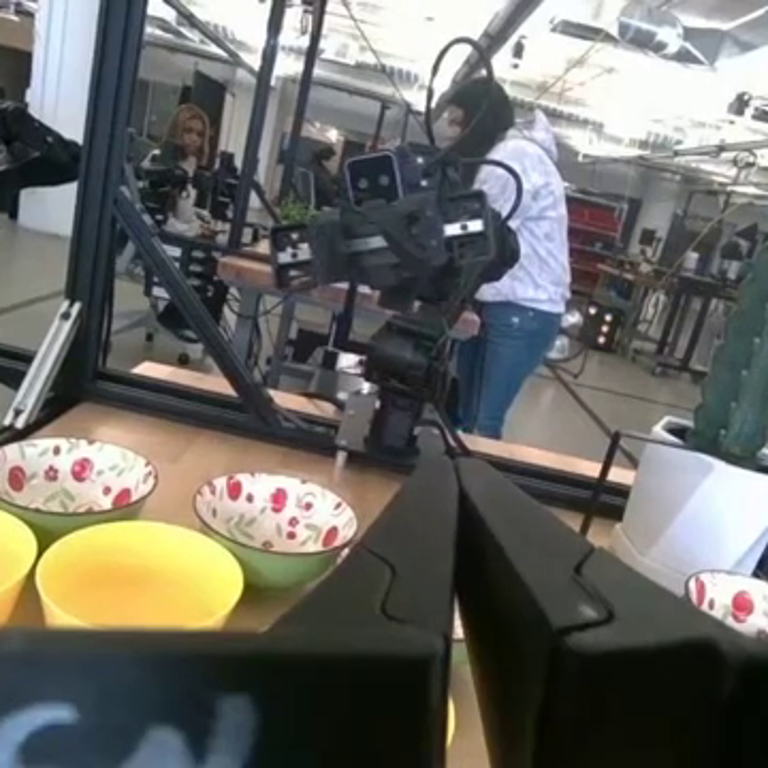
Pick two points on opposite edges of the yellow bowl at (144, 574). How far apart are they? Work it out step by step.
Real size: about 12.2 cm
Edges: (37, 574), (242, 574)
Size in pixels = 242 - 37 = 205 px
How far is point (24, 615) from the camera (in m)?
0.422
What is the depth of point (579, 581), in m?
0.065
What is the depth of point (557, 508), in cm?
77.4
